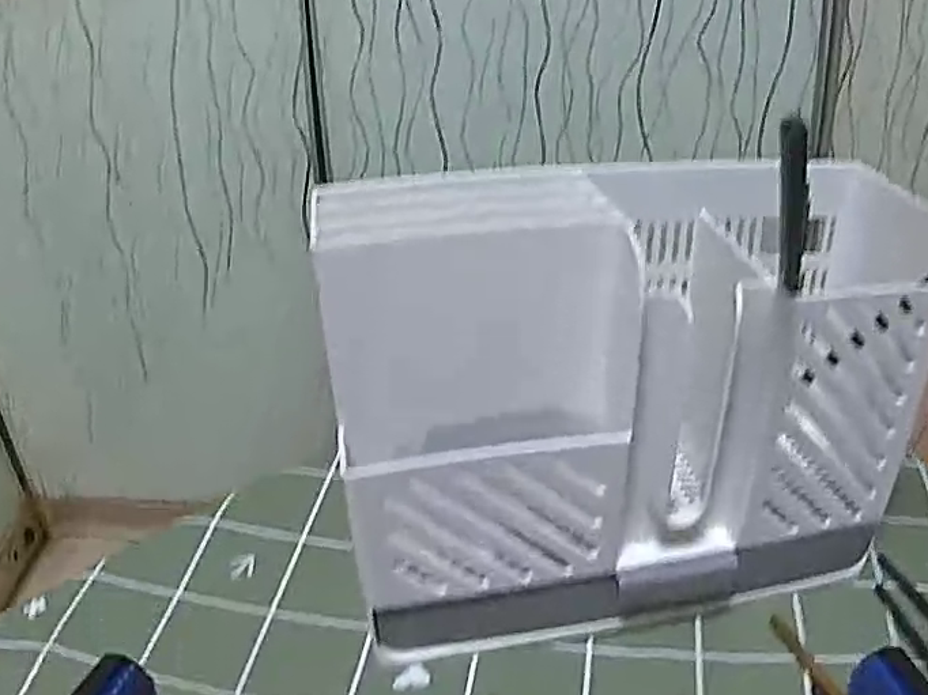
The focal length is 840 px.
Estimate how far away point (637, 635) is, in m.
0.366
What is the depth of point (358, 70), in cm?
67.2
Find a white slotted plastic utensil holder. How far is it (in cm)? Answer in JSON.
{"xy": [607, 403], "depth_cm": 30.4}
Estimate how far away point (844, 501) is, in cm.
35.0
